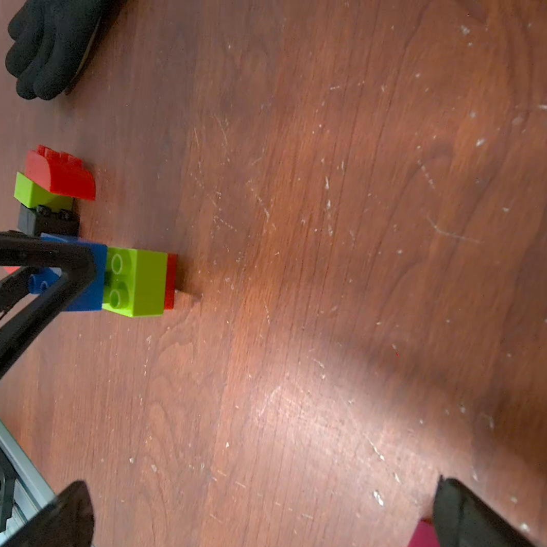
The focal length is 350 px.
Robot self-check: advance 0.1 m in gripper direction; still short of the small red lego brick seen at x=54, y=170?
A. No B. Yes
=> B.
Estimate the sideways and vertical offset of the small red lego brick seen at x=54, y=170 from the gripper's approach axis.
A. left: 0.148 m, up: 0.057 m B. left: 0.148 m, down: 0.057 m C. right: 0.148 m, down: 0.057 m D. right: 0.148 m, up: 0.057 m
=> A.
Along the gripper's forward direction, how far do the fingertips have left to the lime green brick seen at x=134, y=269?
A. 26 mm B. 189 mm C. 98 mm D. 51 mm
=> C.
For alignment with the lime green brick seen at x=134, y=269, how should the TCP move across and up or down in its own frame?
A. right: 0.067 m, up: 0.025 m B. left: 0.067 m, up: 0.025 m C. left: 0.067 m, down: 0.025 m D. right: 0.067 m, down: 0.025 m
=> B.
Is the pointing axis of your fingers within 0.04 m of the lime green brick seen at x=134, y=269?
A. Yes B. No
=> B.
